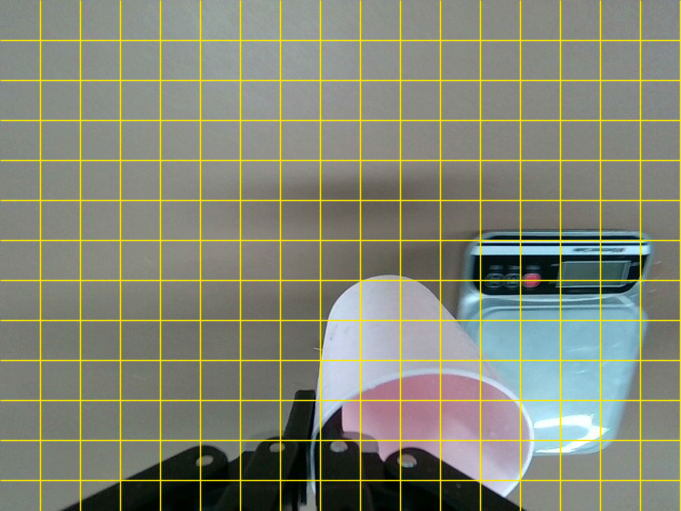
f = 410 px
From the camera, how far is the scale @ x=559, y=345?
0.320 meters

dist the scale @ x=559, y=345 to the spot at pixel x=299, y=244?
0.217 meters

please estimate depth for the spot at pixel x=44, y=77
0.264 meters

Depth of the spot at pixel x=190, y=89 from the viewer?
0.272 meters

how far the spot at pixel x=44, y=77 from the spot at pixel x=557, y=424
0.463 meters

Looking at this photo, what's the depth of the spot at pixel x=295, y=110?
0.281 meters

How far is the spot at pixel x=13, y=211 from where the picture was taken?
0.292 meters

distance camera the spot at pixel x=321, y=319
0.339 meters

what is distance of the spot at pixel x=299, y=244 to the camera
0.315 meters

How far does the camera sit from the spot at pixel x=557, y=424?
0.349 meters

